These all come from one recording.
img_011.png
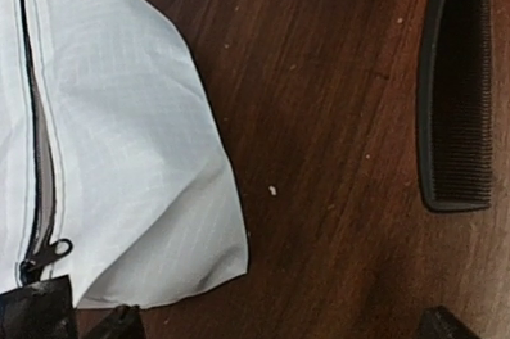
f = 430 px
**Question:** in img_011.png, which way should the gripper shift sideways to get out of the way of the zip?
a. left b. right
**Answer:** b

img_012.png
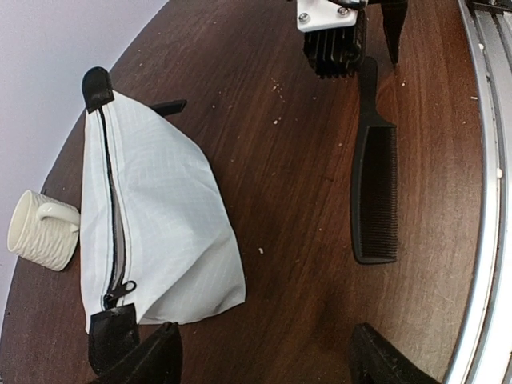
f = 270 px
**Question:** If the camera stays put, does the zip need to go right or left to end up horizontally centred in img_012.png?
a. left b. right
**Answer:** b

